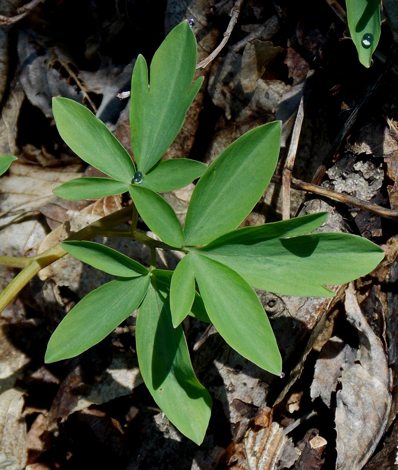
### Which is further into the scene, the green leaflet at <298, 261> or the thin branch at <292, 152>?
the thin branch

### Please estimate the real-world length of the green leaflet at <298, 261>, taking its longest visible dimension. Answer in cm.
3.4 centimeters

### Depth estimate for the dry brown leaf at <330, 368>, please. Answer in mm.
127 millimeters

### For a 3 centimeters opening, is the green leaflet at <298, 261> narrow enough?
yes

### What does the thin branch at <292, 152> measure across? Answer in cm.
0.2 centimeters

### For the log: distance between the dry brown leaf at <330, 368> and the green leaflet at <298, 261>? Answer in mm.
41 millimeters

